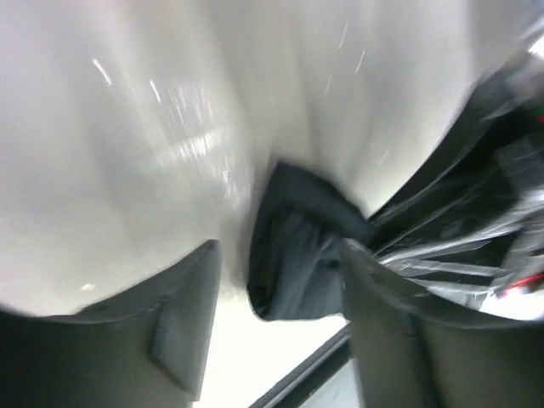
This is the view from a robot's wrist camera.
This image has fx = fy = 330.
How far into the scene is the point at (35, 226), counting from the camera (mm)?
138 millimeters.
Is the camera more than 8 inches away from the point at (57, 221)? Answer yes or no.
No.
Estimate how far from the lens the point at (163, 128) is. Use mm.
158 millimeters.
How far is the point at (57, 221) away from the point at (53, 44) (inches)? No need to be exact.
3 inches.
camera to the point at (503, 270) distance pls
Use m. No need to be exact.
0.16 meters.
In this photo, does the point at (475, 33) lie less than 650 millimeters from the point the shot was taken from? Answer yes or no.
Yes.
